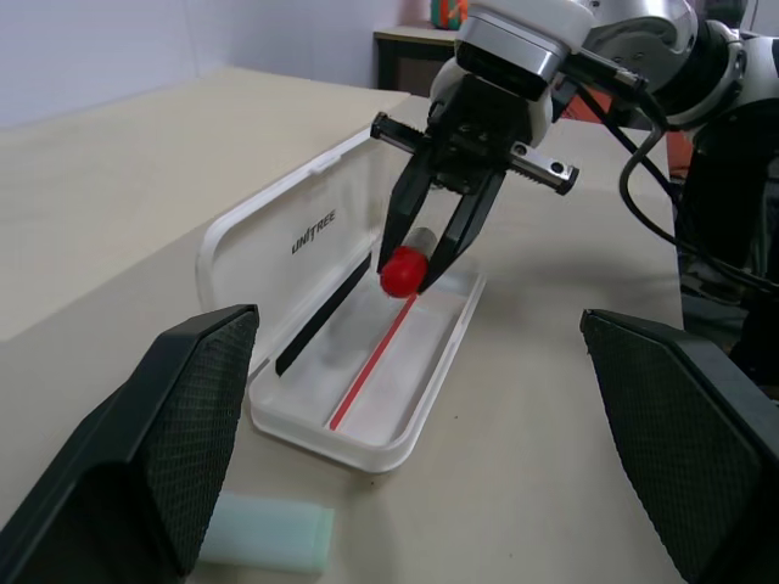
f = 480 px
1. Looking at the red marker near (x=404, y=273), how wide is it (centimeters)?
1.9 cm
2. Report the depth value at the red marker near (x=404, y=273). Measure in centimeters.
22.7 cm
